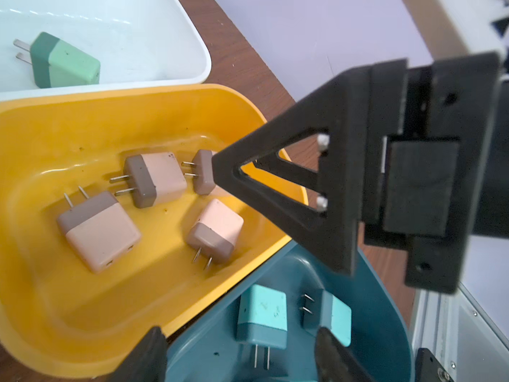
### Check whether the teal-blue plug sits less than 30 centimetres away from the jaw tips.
yes

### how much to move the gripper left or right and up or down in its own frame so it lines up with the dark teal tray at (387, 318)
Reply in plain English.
You'd move 15.6 centimetres right and 13.1 centimetres down.

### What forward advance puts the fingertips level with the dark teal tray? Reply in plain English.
10.7 centimetres along the approach axis.

